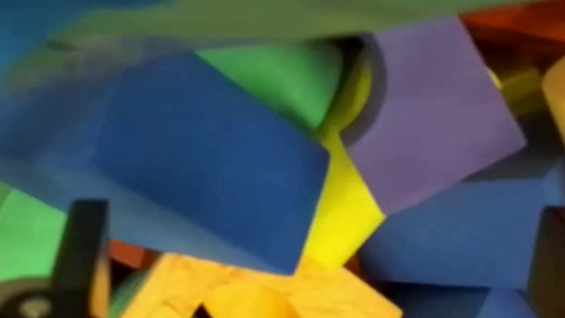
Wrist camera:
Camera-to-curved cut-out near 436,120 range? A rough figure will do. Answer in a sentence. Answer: I'd estimate 19 cm.
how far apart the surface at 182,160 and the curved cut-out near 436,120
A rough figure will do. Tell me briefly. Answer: Roughly 6 cm in a straight line.
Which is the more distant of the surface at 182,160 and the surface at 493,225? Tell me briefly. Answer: the surface at 493,225
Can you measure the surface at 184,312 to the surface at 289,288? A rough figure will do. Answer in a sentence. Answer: It comes to 3 cm.
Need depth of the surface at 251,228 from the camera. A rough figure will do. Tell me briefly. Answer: 19 cm or so.
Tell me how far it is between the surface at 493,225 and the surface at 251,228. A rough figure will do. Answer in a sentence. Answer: That's roughly 8 cm.
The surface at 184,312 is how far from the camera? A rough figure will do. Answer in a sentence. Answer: The surface at 184,312 sits about 24 cm away.
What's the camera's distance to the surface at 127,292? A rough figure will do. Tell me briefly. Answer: Roughly 26 cm from the viewpoint.
